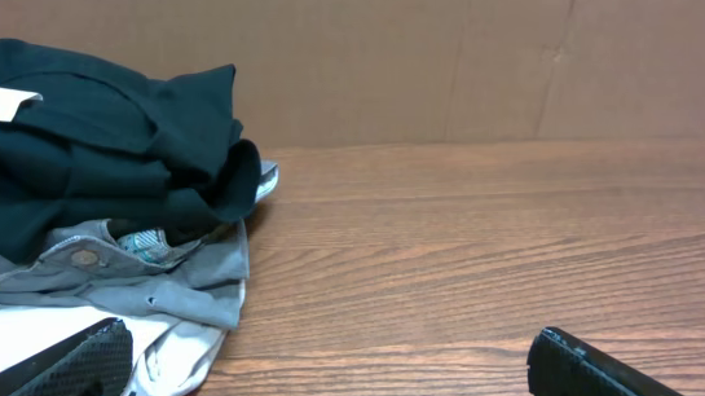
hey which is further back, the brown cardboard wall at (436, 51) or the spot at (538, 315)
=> the brown cardboard wall at (436, 51)
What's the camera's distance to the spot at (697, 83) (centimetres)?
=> about 64.7cm
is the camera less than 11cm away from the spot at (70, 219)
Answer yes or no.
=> no
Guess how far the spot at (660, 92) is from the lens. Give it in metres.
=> about 0.647m
